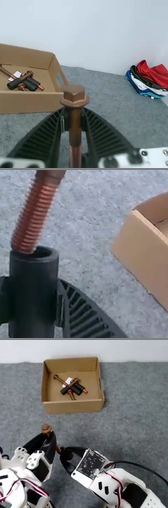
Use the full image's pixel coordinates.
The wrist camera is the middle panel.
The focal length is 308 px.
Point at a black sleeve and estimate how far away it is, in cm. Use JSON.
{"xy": [33, 294], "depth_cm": 12.2}
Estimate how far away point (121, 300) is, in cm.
32.3
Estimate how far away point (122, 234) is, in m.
0.344
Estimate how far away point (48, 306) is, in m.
0.127
